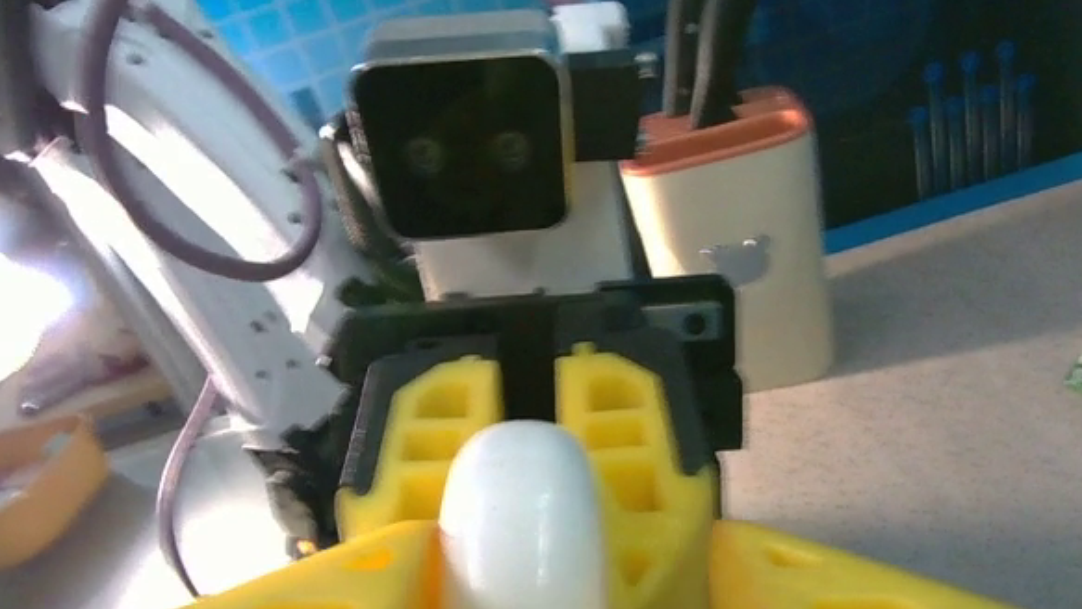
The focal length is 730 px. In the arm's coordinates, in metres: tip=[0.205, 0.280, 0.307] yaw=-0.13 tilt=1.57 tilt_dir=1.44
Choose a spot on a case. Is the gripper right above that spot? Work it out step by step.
Case: pixel (518, 561)
Spot straight below the gripper: (577, 559)
Error right in the picture ≈ -0.004 m
Error up in the picture ≈ -0.011 m
Picture right, in the arm's axes = (cos(yaw), sin(yaw)) = (cos(-0.13), sin(-0.13)) = (0.992, -0.130)
Picture up, in the arm's axes = (-sin(yaw), cos(yaw)) = (0.130, 0.992)
Move = error right × picture right + error up × picture up = -0.004 × (0.992, -0.130) + (-0.011) × (0.130, 0.992) = (-0.005, -0.010) m
New position = tip + move = (0.205, 0.280) + (-0.005, -0.010) = (0.200, 0.270) m
Distance to move = √((-0.005)² + (-0.010)²) = 0.011 m
Lined up (within 0.02 m)? 0.011 < 0.02, so yes
